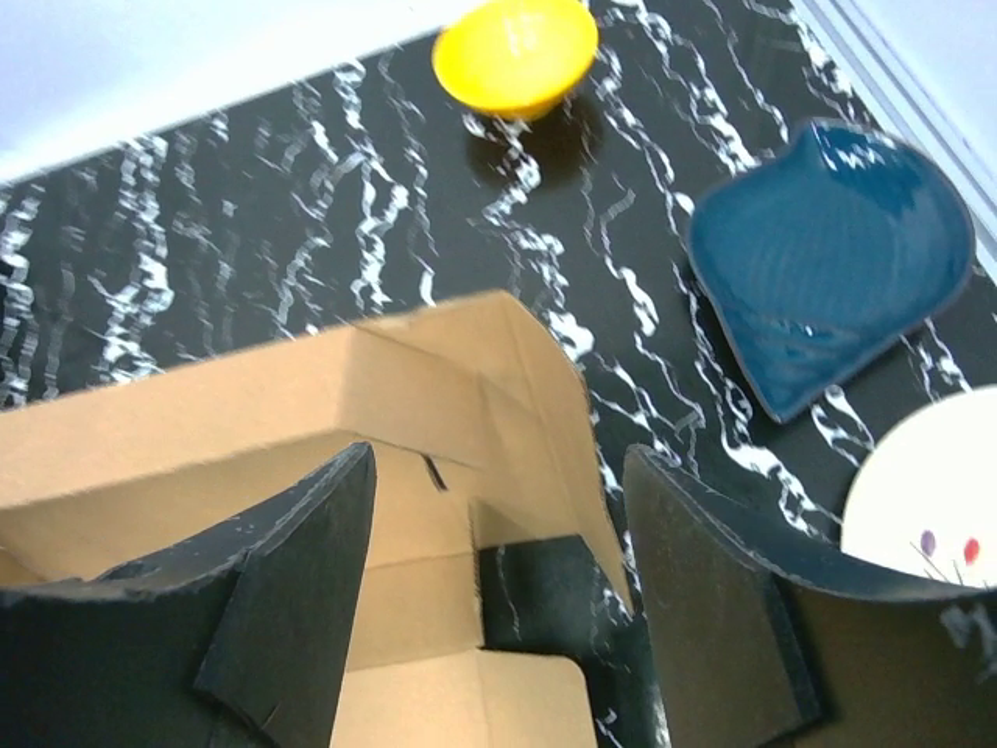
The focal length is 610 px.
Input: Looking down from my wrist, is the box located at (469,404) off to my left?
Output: yes
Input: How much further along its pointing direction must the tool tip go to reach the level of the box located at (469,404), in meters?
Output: 0.080 m
